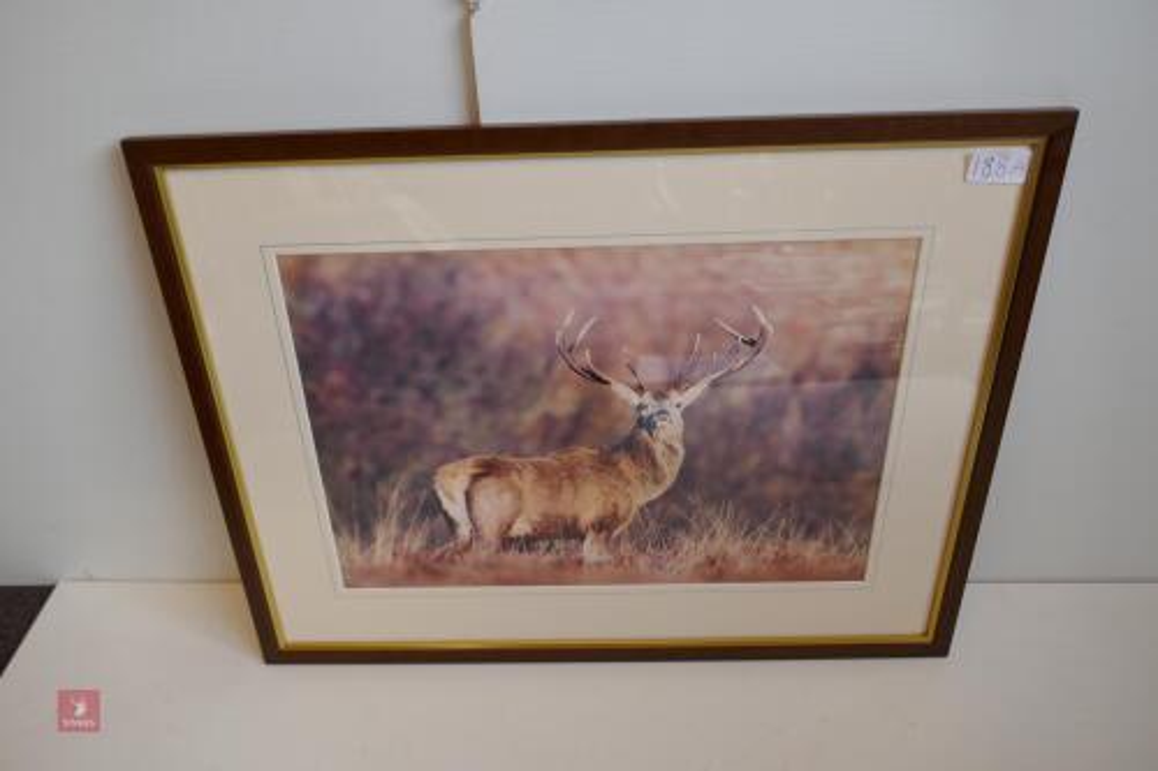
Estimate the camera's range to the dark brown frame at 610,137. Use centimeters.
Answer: 80.4 cm.
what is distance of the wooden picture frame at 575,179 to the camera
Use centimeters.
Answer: 82.3 cm.
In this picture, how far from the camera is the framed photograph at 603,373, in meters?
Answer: 0.892 m.
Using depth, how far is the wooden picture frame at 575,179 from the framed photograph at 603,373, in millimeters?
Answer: 153 mm.
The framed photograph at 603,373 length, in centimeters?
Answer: 61.7 cm.
